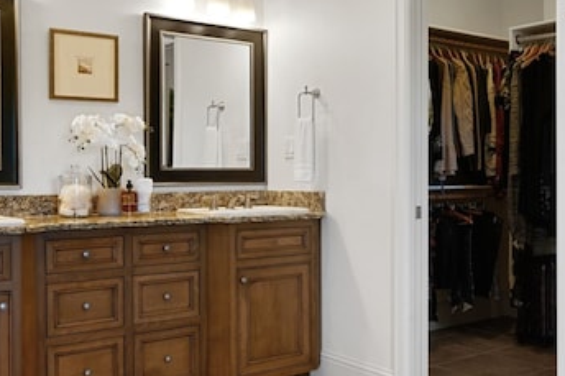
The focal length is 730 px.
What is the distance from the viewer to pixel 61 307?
3.10 meters

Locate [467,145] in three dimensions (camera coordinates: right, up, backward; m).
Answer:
(1.20, 0.28, -4.65)

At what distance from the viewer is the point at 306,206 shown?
12.8 ft

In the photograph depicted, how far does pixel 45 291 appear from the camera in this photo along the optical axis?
3.06 metres

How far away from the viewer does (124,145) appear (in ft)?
12.0

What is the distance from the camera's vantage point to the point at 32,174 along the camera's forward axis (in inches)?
140

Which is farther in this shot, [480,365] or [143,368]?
[480,365]

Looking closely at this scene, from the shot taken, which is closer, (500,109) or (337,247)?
(337,247)

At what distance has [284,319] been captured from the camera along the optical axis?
3638 mm

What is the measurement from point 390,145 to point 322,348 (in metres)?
1.17

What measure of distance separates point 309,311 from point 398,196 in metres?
0.82

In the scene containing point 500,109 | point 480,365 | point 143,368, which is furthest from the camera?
point 500,109

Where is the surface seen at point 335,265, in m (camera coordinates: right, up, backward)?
(0.28, -0.40, -3.73)

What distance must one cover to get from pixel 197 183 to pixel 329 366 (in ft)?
3.99

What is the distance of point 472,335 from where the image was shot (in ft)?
15.8

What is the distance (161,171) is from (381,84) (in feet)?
4.20

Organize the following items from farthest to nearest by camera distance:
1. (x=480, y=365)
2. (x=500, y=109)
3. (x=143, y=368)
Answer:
1. (x=500, y=109)
2. (x=480, y=365)
3. (x=143, y=368)

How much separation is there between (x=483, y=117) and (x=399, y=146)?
1706mm

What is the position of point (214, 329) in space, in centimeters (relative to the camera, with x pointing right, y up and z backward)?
(-32, -67, -349)

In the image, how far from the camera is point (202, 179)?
4031 millimetres

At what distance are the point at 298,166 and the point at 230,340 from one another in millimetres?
954

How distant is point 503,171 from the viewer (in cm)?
483
